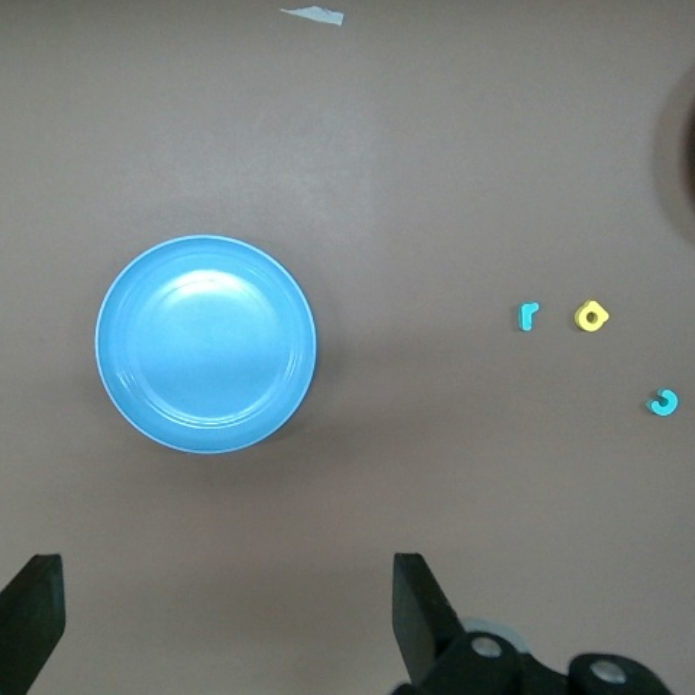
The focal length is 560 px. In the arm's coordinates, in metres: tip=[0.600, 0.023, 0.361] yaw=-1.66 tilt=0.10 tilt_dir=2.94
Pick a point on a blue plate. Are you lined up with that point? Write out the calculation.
Blue plate: pixel (204, 325)
Going straight down, the gripper lands at: (258, 347)
Offset right in the picture ≈ -0.049 m
Offset up in the picture ≈ 0.022 m
Picture right, in the arm's axes = (cos(yaw), sin(yaw)) = (cos(-1.66), sin(-1.66)) = (-0.089, -0.996)
Picture up, in the arm's axes = (-sin(yaw), cos(yaw)) = (0.996, -0.089)
Move = offset right × picture right + offset up × picture up = -0.049 × (-0.089, -0.996) + 0.022 × (0.996, -0.089) = (0.026, 0.047) m
Target = tip + move = (0.600, 0.023) + (0.026, 0.047) = (0.626, 0.070) m
Length of the move = √(0.026² + 0.047²) = 0.054 m
Lined up (within 0.02 m)? 0.054 ≥ 0.02, so no
